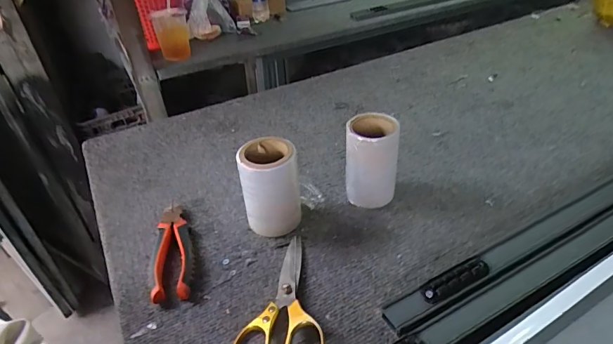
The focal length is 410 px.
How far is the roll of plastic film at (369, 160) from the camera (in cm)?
51.4
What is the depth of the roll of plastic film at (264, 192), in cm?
48.0
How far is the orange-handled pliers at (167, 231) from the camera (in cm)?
46.7
